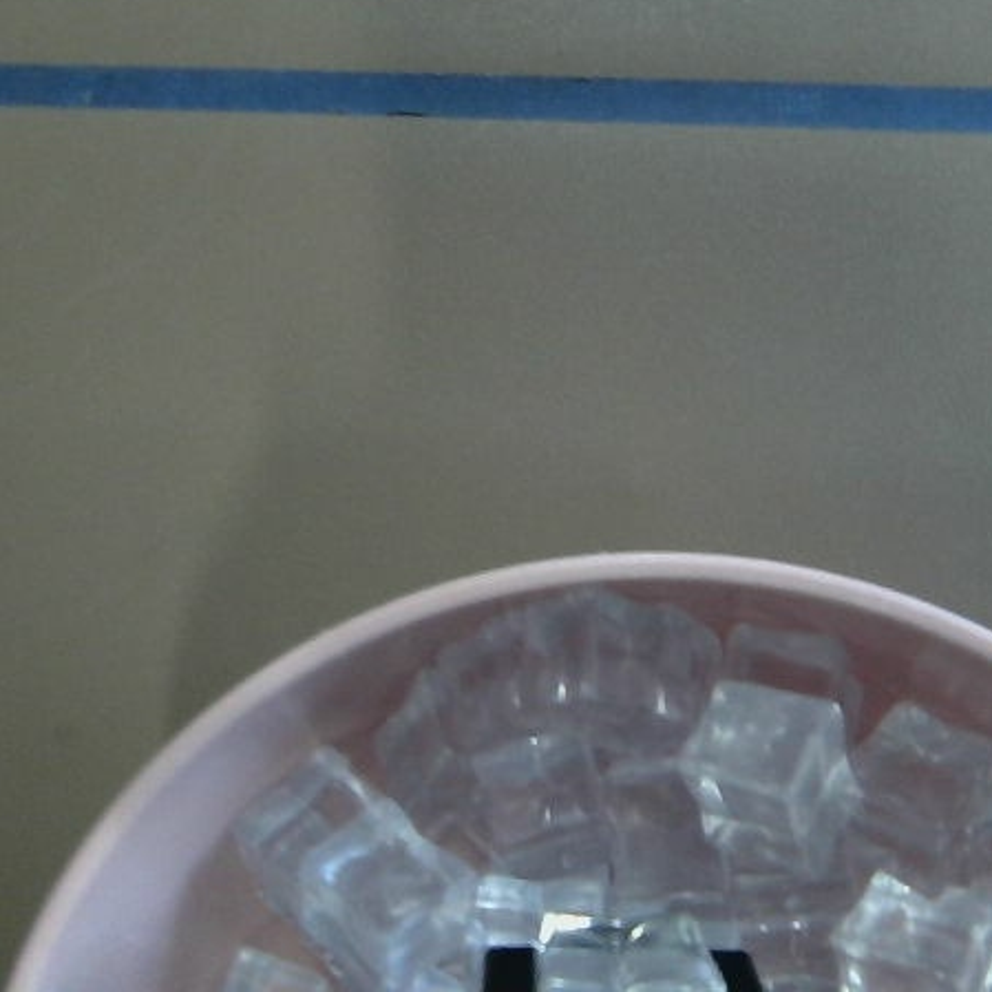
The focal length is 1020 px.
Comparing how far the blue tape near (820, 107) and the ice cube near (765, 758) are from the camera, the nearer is the ice cube.
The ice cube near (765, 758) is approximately 2.9 cm in width.
